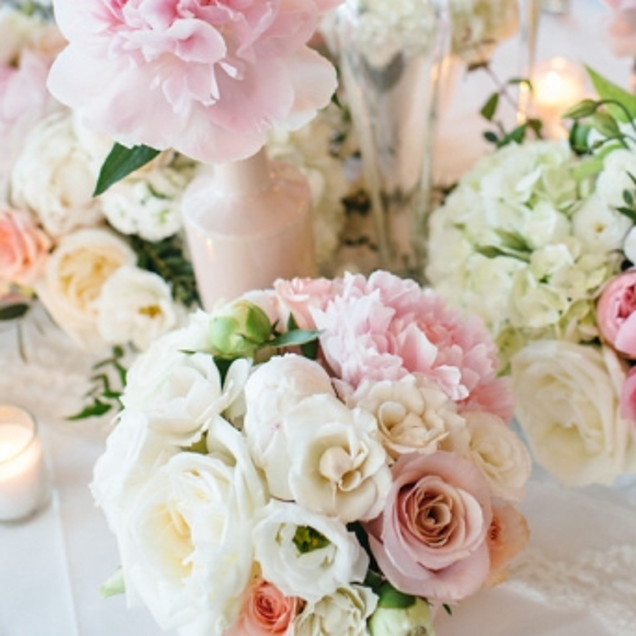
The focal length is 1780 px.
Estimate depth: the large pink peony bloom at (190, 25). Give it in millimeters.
Maybe 824 mm.

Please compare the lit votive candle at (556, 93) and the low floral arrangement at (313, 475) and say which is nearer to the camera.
The low floral arrangement is nearer.

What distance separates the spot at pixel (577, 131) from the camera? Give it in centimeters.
Roughly 99.7 cm.

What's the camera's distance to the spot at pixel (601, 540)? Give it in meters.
The camera is 0.990 m from the spot at pixel (601, 540).

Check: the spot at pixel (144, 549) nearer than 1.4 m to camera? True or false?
True

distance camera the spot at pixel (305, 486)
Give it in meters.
0.813 m or so.

